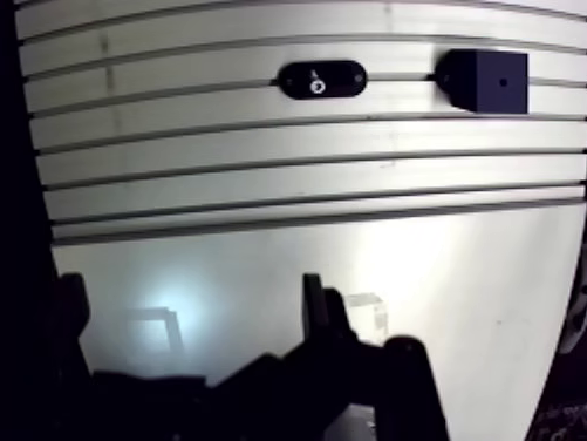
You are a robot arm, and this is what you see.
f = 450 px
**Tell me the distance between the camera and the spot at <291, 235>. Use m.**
0.573 metres.

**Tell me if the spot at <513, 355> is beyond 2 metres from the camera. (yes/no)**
No.

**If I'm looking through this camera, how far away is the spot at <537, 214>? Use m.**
0.592 metres.

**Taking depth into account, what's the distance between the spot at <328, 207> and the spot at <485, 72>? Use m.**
0.260 metres.

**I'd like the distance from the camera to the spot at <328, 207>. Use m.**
0.578 metres.

